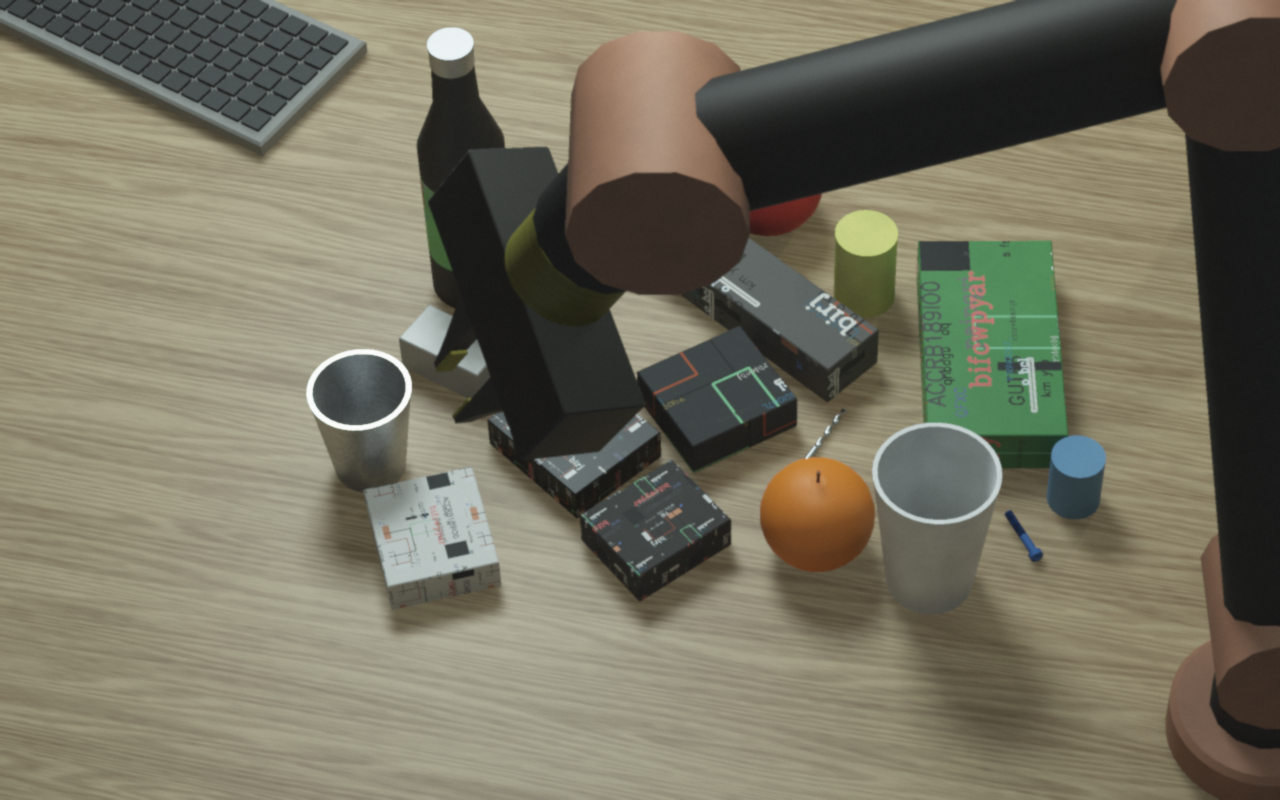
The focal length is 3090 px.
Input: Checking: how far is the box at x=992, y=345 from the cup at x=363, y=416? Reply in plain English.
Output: 0.43m or so.
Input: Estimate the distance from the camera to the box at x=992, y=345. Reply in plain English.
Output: 2.10m or so.
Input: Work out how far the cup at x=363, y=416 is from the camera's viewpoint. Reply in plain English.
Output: That's 2.09m.
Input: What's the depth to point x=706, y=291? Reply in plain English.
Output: It's about 2.15m away.
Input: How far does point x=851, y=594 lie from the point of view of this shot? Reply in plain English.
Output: The camera is 2.02m from point x=851, y=594.
